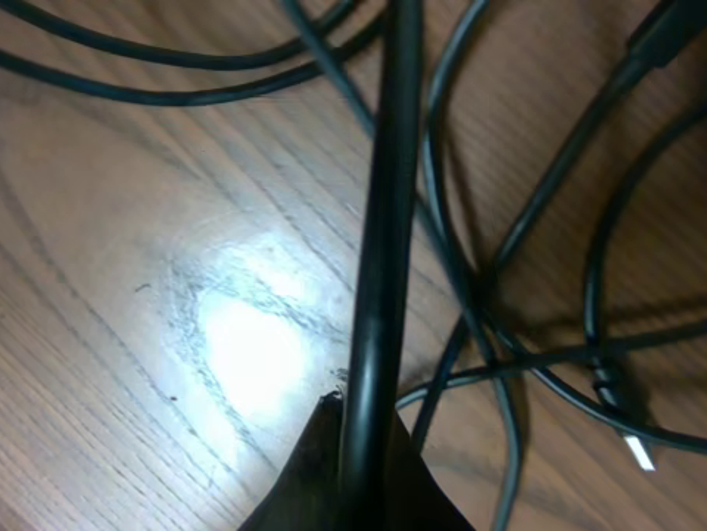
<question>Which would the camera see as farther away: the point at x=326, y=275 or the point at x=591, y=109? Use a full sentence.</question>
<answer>Between the point at x=326, y=275 and the point at x=591, y=109, the object deeper in the scene is the point at x=326, y=275.</answer>
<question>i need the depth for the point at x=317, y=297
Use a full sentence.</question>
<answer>The camera sees the point at x=317, y=297 at a depth of 6.7 inches.</answer>
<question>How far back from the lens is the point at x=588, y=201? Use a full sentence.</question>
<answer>Seen from the camera, the point at x=588, y=201 lies at a depth of 5.9 inches.</answer>
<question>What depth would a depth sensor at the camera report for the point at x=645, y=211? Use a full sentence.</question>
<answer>Relative to the camera, the point at x=645, y=211 sits at a depth of 5.8 inches.</answer>
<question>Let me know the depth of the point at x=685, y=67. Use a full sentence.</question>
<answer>From the lens, the point at x=685, y=67 is about 5.4 inches away.</answer>
